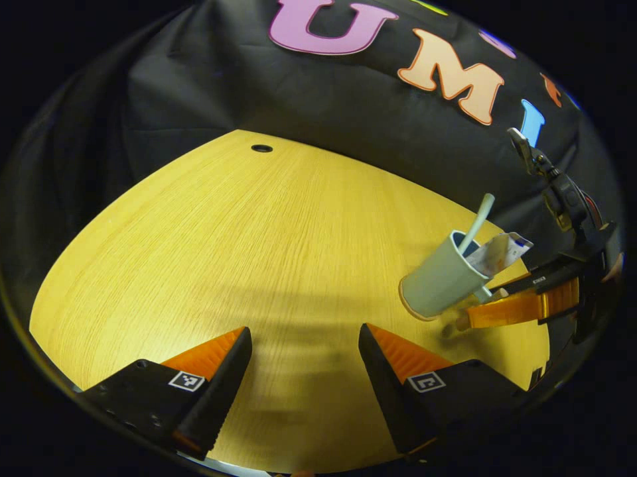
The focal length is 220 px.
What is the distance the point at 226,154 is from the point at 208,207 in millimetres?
207

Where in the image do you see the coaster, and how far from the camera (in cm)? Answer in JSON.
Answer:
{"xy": [412, 311], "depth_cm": 24.3}

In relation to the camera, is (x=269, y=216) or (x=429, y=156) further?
(x=429, y=156)

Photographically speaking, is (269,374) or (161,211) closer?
(269,374)

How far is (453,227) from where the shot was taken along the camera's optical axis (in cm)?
48.6

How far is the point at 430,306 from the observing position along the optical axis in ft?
0.730

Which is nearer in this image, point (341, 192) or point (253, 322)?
point (253, 322)

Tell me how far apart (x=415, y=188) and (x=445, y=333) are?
49.3 cm

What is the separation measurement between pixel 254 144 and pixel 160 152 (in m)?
0.324

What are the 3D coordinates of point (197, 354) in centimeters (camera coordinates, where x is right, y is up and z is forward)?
(-6.8, -7.5, 8.9)

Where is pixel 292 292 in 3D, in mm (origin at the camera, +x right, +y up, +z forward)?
(-27, -66, 220)

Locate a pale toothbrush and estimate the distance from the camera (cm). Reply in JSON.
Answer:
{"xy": [476, 222], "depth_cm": 20.7}

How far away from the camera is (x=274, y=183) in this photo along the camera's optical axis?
0.365m

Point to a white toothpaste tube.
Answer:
(504,252)

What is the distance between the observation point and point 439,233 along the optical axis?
0.434m

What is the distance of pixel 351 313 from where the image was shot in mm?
222

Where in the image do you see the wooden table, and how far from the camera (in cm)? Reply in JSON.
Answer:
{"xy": [255, 265], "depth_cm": 23.0}

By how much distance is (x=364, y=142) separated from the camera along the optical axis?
53.5 cm

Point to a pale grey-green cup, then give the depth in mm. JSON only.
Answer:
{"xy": [440, 283], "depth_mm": 206}

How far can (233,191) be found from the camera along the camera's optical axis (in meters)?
0.314

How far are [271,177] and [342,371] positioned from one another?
0.364 m

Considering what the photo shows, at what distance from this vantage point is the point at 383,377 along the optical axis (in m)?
0.084
